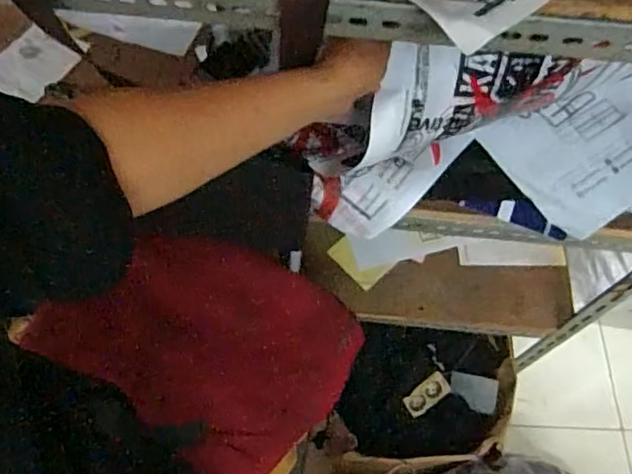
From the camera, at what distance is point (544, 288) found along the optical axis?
1.12m

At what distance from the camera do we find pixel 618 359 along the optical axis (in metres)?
1.60

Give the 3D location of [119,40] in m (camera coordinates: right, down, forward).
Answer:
(-0.303, -0.302, 0.885)

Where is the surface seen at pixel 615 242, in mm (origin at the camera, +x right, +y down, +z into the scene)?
(404, 7, 799)

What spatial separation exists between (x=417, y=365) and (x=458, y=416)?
142 millimetres

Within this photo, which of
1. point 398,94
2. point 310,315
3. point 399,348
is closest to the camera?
point 398,94

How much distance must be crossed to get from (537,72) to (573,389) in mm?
1178

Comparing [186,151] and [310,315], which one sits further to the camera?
[310,315]

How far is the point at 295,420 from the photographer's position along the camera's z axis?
78.8 centimetres

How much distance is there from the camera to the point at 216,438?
0.74m

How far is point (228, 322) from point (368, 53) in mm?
424

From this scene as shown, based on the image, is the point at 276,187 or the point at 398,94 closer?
the point at 398,94

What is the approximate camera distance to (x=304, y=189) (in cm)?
75.2

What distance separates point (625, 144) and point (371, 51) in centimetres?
47.6

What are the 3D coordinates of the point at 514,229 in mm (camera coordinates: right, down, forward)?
(263, -9, 779)

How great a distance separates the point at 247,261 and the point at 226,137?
14.06 inches

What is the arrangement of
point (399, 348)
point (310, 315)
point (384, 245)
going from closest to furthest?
1. point (310, 315)
2. point (384, 245)
3. point (399, 348)

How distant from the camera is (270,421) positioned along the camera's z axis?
77.4 centimetres

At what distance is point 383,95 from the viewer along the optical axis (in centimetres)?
61.2

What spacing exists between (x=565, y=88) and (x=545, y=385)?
42.28 inches

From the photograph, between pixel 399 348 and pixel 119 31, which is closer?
pixel 119 31

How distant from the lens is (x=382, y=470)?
1.20 metres

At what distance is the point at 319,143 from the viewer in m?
0.78
